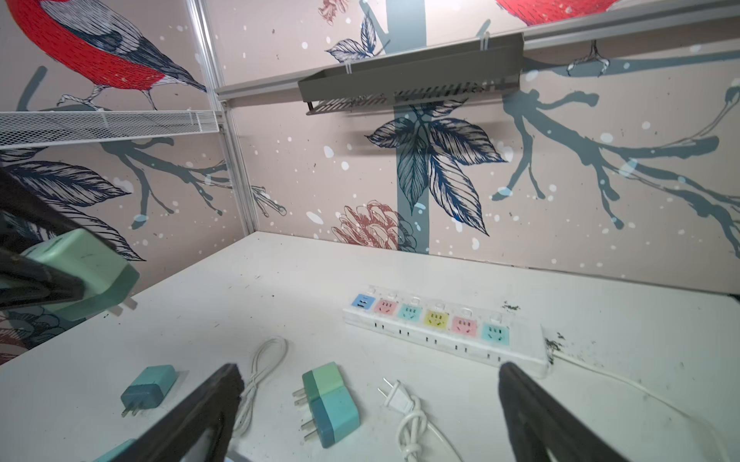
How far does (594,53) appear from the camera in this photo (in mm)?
444

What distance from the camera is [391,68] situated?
0.43m

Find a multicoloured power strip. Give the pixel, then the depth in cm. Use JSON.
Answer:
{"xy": [439, 323], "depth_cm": 39.6}

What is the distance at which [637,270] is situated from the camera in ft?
1.69

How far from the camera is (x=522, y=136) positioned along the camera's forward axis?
1.743ft

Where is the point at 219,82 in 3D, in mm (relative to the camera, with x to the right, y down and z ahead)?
(-452, -410, 784)

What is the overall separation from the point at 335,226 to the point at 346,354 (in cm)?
45.4

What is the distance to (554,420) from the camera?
66mm

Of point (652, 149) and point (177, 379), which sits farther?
point (652, 149)

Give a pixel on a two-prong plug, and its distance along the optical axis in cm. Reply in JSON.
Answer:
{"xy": [396, 396], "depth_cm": 30.6}

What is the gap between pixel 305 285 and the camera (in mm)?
576

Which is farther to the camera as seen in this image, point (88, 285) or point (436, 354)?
point (436, 354)

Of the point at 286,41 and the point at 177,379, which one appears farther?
the point at 286,41

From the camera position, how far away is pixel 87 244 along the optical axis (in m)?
0.16

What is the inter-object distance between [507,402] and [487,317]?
351 mm

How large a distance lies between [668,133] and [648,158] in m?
0.04

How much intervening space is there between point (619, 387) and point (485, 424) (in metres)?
0.18

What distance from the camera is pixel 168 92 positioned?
0.68m

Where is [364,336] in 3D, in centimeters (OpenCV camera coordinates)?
(-0.7, 16.8, 42.5)
